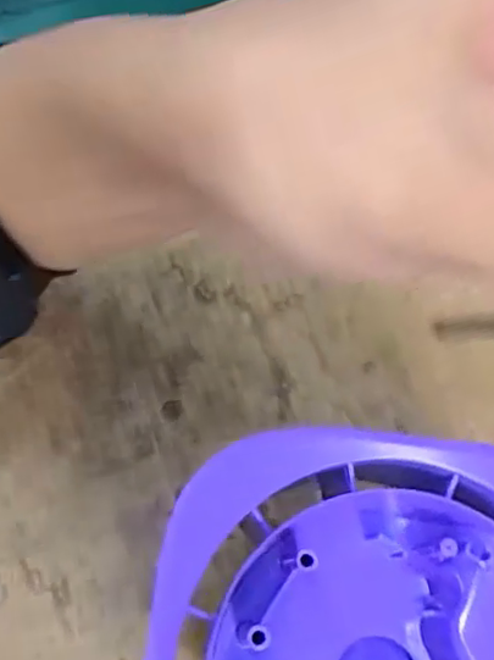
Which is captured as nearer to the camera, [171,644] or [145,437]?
[171,644]

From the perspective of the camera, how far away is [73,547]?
28.7 cm

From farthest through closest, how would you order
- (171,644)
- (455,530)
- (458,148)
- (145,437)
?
(145,437), (455,530), (171,644), (458,148)

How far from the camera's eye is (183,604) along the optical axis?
19.4 cm

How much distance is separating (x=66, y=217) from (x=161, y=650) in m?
0.121

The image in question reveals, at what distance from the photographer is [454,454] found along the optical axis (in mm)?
214

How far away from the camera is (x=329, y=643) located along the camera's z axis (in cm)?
21.9

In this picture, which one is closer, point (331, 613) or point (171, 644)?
point (171, 644)

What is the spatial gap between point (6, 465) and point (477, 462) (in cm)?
19.4

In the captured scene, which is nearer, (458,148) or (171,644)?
(458,148)

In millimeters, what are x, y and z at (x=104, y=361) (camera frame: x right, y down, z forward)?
(-66, 15, 326)

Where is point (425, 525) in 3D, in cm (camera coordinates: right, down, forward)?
(5.2, 5.8, 21.4)

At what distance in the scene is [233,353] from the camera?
330 millimetres

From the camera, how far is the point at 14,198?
0.195 metres

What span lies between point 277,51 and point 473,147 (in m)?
0.037

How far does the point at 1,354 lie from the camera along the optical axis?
32.4cm

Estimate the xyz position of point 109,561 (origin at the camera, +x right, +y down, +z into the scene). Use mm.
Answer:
(-56, 94, 285)

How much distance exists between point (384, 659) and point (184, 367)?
150mm

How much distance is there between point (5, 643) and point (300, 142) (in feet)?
0.782

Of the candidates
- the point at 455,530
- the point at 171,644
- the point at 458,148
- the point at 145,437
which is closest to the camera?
the point at 458,148

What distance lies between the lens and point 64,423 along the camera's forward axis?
31.2cm

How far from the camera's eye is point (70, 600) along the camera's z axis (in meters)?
0.279

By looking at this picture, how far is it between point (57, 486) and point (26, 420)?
0.034 meters
